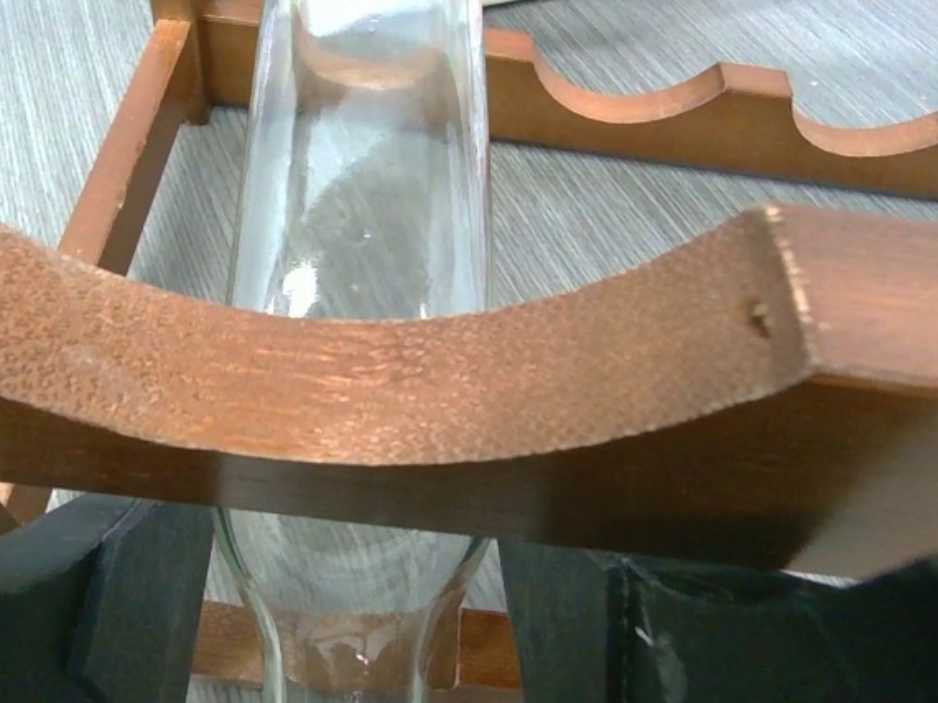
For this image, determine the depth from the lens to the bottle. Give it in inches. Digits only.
3.9
